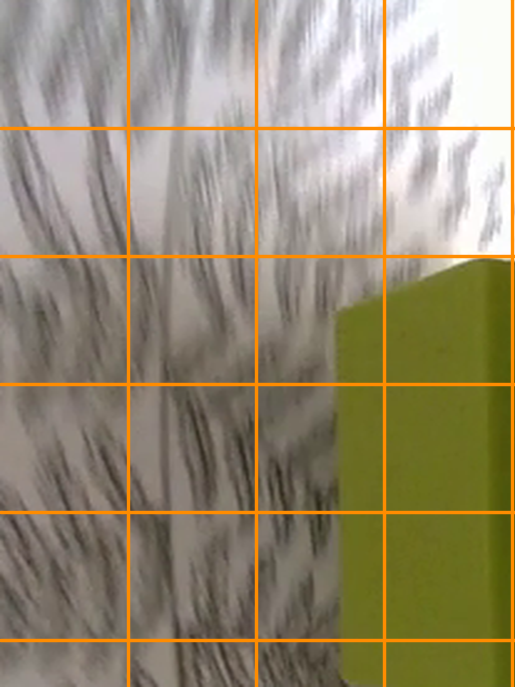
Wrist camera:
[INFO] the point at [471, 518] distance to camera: 72mm
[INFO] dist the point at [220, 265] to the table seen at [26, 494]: 30mm
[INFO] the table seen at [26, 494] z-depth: 87mm
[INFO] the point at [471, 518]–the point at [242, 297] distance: 37mm
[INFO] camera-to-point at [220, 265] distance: 99mm
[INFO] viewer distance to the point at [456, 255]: 111mm
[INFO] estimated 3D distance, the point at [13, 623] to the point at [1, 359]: 24mm
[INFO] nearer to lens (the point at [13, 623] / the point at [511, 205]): the point at [13, 623]
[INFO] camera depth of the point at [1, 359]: 88mm
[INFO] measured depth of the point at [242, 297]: 99mm
